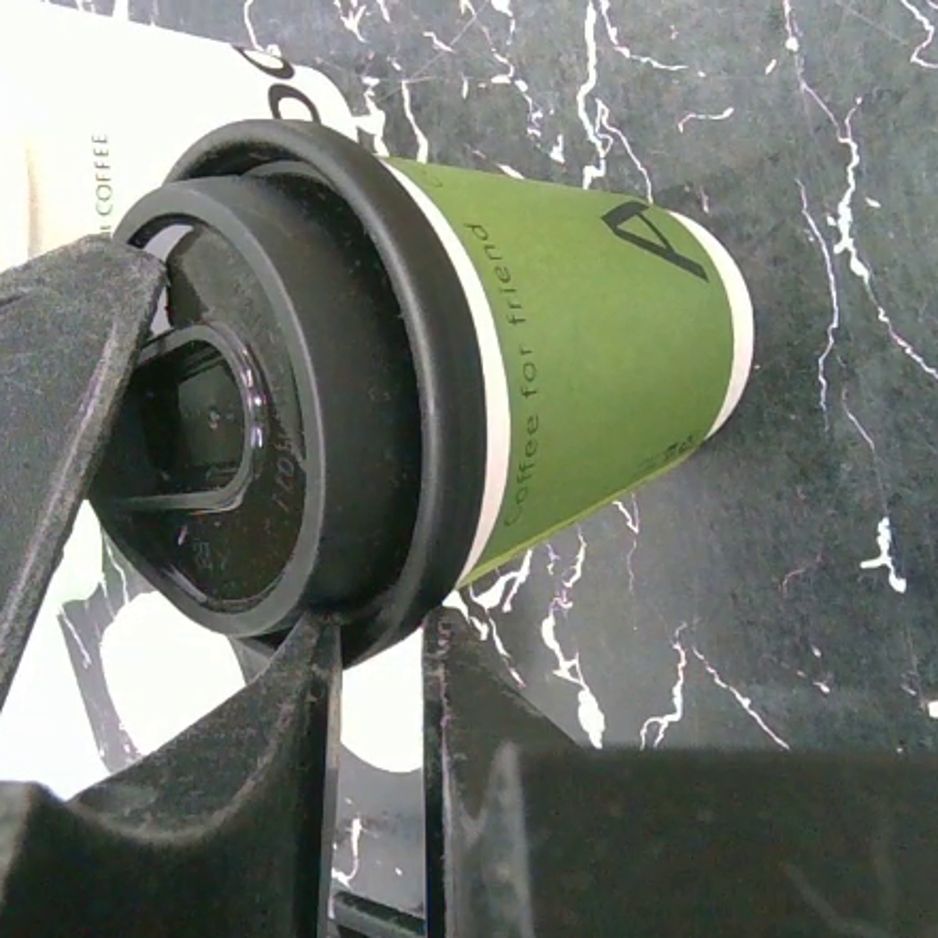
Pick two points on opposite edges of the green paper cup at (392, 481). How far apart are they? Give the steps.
Real size ≈ 7.5 cm
Endpoints: (352, 660), (463, 171)
Size in pixels = sqrt((463 - 352)^2 + (660 - 171)^2) = 501 px
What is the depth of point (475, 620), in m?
0.290
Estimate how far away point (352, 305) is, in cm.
11.9
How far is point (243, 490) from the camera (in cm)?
14.0
